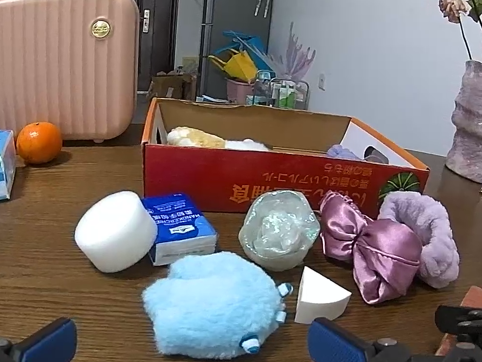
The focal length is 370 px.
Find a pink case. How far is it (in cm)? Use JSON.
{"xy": [50, 51], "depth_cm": 43.8}
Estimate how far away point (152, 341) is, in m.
0.225
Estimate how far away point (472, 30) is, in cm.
69.6
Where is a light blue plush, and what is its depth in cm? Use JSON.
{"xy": [213, 302], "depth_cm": 20.8}
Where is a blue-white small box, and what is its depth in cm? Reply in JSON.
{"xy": [186, 232], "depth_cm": 28.8}
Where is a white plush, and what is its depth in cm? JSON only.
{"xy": [116, 232], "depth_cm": 25.9}
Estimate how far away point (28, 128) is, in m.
0.436
